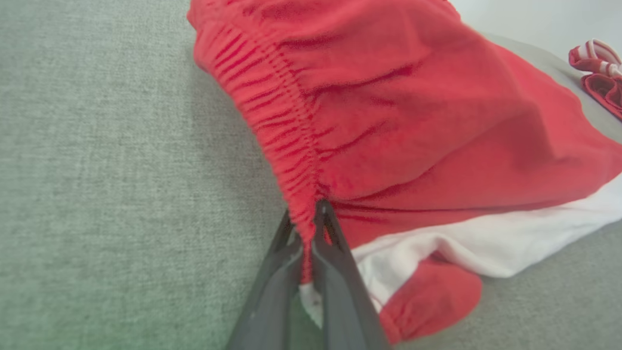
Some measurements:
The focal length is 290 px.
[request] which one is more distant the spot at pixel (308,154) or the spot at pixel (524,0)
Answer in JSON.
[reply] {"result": "spot at pixel (524,0)"}
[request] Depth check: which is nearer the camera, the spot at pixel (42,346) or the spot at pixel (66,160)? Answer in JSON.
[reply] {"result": "spot at pixel (42,346)"}
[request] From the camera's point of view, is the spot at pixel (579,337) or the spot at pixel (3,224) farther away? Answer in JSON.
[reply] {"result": "spot at pixel (579,337)"}
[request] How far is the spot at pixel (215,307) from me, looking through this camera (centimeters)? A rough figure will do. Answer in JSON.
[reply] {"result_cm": 8}
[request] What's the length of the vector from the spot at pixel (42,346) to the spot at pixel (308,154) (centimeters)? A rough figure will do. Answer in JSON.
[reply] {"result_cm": 9}
